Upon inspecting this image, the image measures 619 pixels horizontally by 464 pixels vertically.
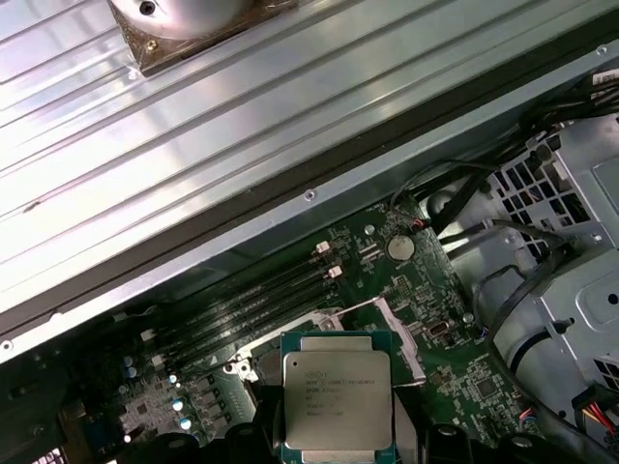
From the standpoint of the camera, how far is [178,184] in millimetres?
334

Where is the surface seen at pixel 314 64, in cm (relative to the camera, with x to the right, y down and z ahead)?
(0.6, -15.4, 33.9)

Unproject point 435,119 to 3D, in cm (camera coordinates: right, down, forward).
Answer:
(5.3, -4.9, 15.8)

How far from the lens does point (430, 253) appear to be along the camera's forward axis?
0.983 feet

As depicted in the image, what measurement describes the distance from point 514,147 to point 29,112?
412mm

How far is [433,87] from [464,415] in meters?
0.269

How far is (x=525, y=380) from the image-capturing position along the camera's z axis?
298mm

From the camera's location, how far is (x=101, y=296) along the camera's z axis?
6.10 inches

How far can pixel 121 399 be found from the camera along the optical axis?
295 mm

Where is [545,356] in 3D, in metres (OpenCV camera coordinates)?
(0.186, 0.093, 0.298)

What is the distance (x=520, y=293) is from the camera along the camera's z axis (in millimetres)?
229

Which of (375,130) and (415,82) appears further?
(415,82)

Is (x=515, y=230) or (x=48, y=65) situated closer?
(x=515, y=230)

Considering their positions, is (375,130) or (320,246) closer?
(375,130)

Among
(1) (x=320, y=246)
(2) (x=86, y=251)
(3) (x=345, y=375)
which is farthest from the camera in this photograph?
(2) (x=86, y=251)

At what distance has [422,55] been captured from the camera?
33.5 cm

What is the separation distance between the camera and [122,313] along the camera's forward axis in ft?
0.852

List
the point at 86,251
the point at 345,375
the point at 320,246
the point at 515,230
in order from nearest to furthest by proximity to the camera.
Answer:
the point at 345,375 < the point at 320,246 < the point at 515,230 < the point at 86,251

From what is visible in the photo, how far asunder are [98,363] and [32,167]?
0.187 m

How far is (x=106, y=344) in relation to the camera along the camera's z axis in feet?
0.984

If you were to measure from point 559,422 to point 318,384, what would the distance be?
0.222 m

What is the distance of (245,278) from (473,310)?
17.5 cm

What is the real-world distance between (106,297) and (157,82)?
0.841 ft
